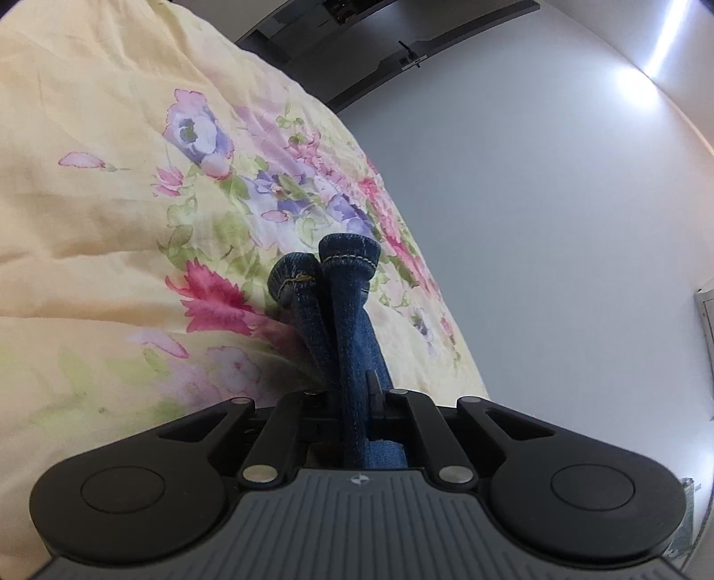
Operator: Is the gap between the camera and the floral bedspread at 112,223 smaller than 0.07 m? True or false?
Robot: False
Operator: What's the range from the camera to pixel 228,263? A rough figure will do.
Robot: 0.21 m
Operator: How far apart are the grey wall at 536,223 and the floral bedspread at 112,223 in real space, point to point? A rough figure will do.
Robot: 1.89 m
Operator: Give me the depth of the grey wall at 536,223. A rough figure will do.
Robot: 1.62 m
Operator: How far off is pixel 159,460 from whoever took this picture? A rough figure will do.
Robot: 0.06 m
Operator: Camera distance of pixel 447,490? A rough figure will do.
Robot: 0.06 m
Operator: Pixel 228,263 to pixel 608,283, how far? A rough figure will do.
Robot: 1.93 m
